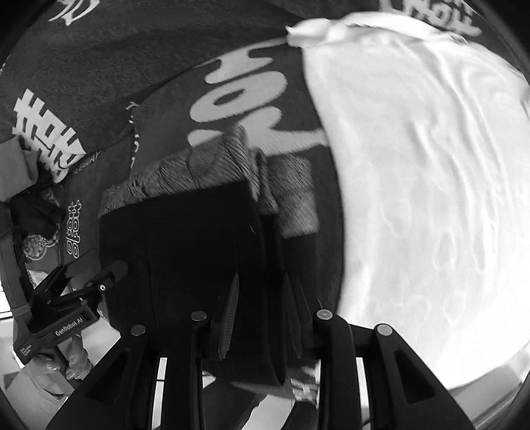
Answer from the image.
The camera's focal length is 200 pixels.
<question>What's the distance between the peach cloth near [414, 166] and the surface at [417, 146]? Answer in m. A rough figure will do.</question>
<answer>0.02</answer>
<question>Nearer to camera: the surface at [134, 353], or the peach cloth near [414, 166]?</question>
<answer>surface at [134, 353]</answer>
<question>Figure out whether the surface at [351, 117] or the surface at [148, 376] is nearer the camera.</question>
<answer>surface at [148, 376]</answer>
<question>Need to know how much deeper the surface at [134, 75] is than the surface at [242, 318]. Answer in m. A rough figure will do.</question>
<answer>0.11</answer>
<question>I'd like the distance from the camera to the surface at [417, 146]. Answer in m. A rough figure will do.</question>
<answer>0.14</answer>
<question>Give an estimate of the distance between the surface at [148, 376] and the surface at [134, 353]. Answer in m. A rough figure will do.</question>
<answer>0.01</answer>
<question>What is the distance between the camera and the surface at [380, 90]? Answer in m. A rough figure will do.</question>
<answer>0.14</answer>
